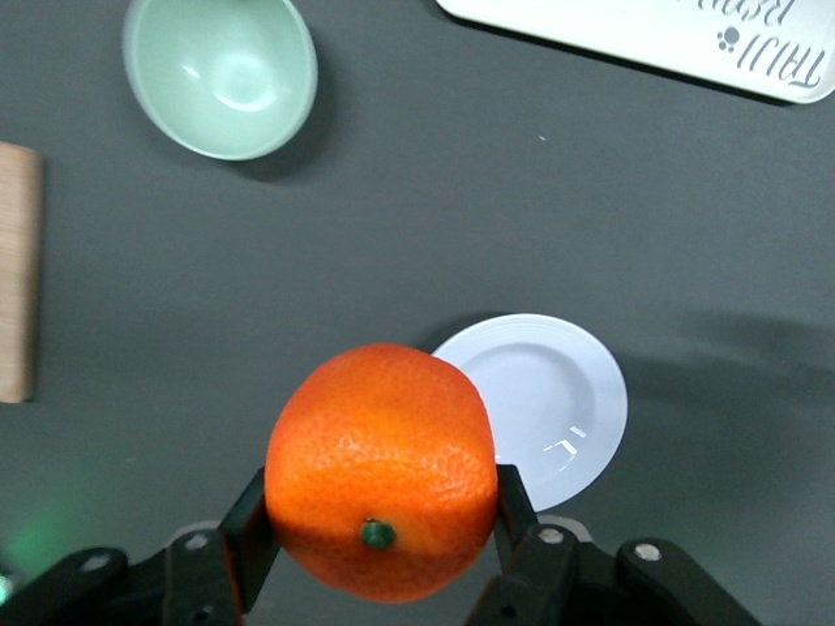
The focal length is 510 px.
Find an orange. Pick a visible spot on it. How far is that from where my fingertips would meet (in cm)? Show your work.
Where the fingertips would meet: pixel (389, 509), depth ≈ 16.4 cm
Orange: pixel (381, 483), depth ≈ 11.9 cm
Forward = object depth - fingertip depth = 11.9 - 16.4 = -4.5 cm
Right of the fingertips ≈ 0.1 cm
Down from the fingertips ≈ -2.3 cm
Total distance = sqrt(forward^2 + right^2 + down^2) = sqrt((-4.5)^2 + 0.1^2 + (-2.3)^2) = 5.1 cm
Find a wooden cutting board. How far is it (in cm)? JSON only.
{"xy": [21, 163], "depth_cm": 42.1}
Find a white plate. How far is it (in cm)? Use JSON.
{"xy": [549, 384], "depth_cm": 51.3}
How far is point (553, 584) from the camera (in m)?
0.092
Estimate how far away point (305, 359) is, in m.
0.498
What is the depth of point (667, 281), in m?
0.499
